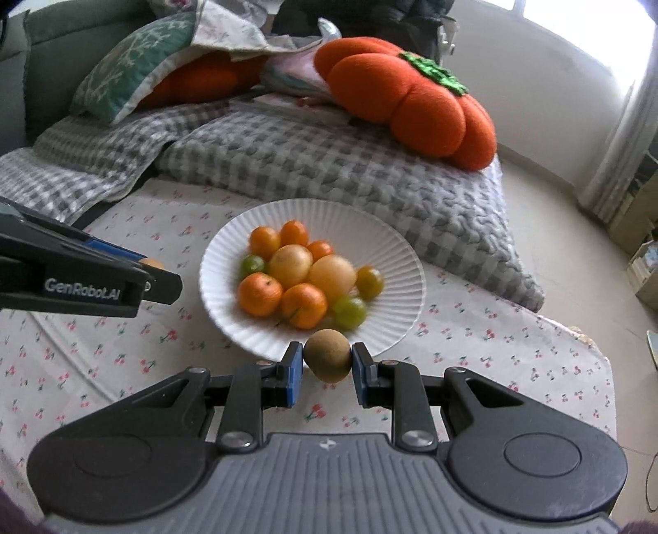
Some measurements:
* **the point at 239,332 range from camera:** 23 centimeters
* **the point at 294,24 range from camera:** 79 centimeters
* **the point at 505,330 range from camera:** 32 centimeters
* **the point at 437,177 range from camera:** 40 centimeters
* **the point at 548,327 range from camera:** 33 centimeters
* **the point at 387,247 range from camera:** 33 centimeters
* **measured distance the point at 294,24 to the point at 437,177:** 89 centimeters
